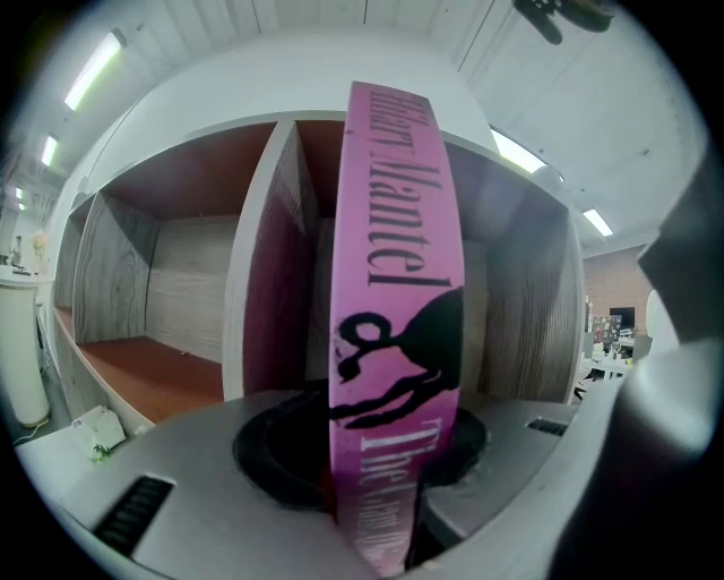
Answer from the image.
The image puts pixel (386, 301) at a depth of forty-eight millimetres.
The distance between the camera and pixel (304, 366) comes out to one hundred eighty-five millimetres.
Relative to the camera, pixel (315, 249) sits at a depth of one hundred ninety-six millimetres.
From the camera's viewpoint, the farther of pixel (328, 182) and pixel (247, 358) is pixel (328, 182).
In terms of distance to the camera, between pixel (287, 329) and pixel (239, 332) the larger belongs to pixel (287, 329).
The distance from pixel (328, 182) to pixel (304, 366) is one hundred ninety-seven millimetres.
